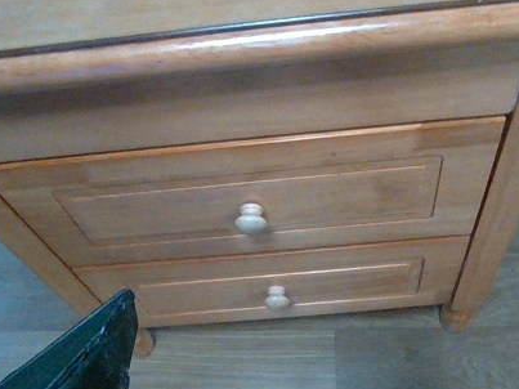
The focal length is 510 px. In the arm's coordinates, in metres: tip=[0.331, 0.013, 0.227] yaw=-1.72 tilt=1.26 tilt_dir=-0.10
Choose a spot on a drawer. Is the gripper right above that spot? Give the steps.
Drawer: pixel (142, 201)
Where the gripper would land: below the picture
Offset right in the picture ≈ -0.158 m
Offset up in the picture ≈ 0.209 m
Picture right, in the arm's axes = (cos(yaw), sin(yaw)) = (cos(-1.72), sin(-1.72)) = (-0.149, -0.989)
Picture up, in the arm's axes = (-sin(yaw), cos(yaw)) = (0.989, -0.149)
Move = offset right × picture right + offset up × picture up = -0.158 × (-0.149, -0.989) + 0.209 × (0.989, -0.149) = (0.230, 0.125) m
New position = tip + move = (0.331, 0.013) + (0.230, 0.125) = (0.561, 0.138) m
Distance to move = √(0.230² + 0.125²) = 0.262 m
Lined up (within 0.02 m)? 0.262 ≥ 0.02, so no
